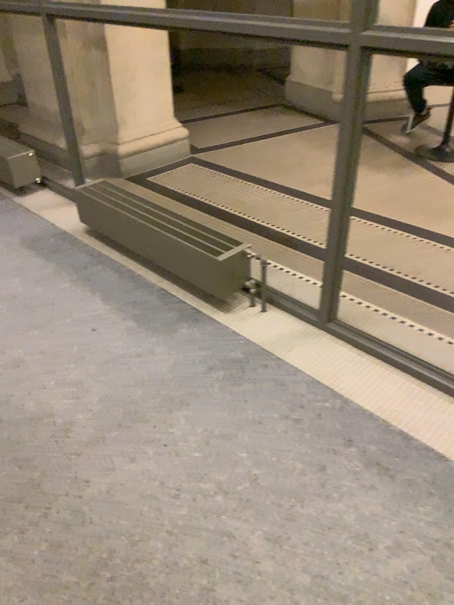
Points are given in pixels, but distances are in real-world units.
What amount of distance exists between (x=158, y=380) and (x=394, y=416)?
0.88 m

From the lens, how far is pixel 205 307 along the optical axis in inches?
92.3

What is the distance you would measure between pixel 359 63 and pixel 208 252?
3.18 feet

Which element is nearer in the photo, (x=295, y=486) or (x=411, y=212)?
(x=295, y=486)

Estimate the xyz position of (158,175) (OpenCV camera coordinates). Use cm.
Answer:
(-51, -92, 382)

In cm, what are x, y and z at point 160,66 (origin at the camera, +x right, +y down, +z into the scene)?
(-49, -171, 374)

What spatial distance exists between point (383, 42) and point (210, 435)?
4.45 ft

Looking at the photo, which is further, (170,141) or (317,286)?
(170,141)

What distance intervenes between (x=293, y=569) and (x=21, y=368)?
1287mm

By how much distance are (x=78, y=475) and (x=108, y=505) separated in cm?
16

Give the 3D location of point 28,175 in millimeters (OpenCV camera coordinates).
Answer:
(-1369, -839, 3473)

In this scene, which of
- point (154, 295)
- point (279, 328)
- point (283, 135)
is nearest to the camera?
point (279, 328)

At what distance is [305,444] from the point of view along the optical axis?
1.68m

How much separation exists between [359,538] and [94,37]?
3538 mm

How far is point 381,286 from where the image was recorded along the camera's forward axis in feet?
8.07

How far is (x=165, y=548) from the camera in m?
1.38

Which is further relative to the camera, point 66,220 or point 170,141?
point 170,141

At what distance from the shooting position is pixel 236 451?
166 cm

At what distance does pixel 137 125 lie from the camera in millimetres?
3850

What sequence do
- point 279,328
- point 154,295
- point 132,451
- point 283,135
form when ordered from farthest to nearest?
point 283,135, point 154,295, point 279,328, point 132,451

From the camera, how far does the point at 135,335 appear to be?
2.18 m

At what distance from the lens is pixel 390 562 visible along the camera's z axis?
1343 mm

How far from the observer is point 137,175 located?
12.5 feet
